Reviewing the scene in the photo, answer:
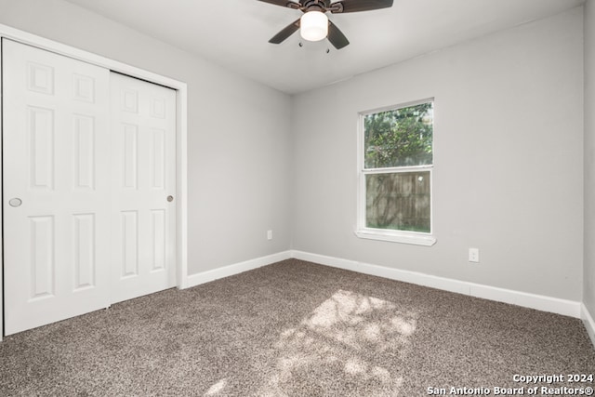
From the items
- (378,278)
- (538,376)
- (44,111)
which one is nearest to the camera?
(538,376)

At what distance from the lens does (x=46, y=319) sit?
7.12ft

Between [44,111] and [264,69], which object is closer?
[44,111]

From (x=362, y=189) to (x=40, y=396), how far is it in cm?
325

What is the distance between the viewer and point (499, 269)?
8.59 ft

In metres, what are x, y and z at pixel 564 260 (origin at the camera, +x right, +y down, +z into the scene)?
(2.18, 0.51, 2.34)

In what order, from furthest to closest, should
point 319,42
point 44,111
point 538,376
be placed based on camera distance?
point 319,42 → point 44,111 → point 538,376

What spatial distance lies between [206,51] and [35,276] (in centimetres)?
250

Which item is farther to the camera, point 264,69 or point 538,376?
point 264,69

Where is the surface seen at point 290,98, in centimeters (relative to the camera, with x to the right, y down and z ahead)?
(-10, -151, 432)

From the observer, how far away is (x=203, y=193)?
3.20 meters

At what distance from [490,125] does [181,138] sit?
3.00 m

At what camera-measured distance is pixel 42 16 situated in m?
2.12

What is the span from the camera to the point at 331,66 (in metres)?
3.32

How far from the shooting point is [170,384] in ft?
4.88

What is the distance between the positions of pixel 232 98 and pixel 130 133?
1.28 meters

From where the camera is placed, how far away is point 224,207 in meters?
3.43

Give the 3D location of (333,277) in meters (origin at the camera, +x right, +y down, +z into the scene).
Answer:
(0.42, 0.92, 3.35)

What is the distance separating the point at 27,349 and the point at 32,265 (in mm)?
596

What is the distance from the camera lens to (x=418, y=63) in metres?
3.07

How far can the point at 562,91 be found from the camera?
7.63 feet

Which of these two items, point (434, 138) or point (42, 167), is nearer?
point (42, 167)

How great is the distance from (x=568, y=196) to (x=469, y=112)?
3.51 ft
